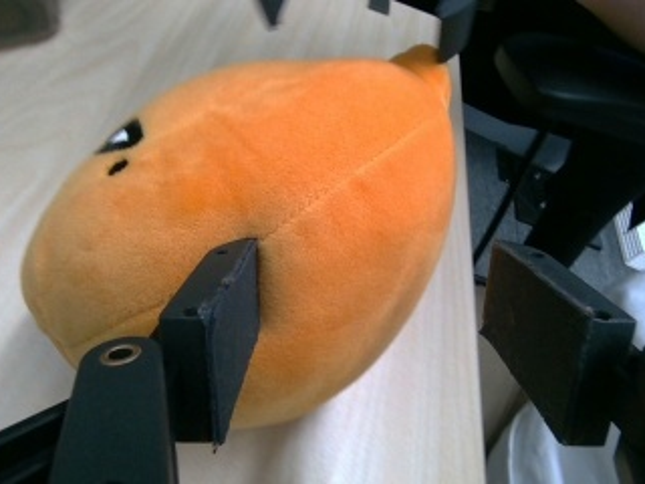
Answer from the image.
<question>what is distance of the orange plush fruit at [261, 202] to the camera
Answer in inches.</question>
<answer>3.8</answer>
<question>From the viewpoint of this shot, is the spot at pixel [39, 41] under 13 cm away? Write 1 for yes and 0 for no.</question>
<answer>0</answer>
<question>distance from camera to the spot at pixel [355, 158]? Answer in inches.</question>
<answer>4.6</answer>
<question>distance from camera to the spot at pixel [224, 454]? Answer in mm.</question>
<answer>161</answer>
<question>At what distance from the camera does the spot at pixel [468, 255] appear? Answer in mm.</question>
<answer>254</answer>
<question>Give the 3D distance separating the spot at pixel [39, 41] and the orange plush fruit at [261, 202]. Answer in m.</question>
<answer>0.250</answer>
